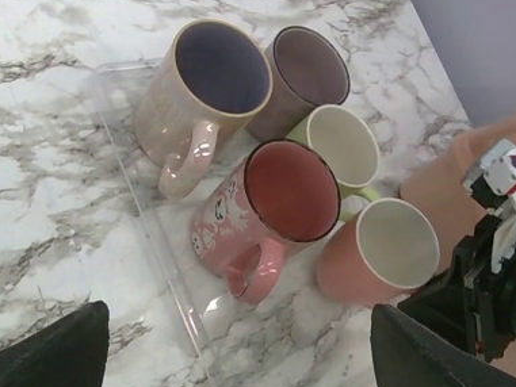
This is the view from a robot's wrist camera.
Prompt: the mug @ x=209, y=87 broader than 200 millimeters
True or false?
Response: false

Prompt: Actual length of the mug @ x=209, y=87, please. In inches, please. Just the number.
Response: 5.3

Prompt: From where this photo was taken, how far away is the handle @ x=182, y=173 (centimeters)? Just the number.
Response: 41.2

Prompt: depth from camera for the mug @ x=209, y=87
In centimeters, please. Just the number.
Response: 44.1

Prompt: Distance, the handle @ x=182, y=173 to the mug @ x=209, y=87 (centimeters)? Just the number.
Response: 8.3

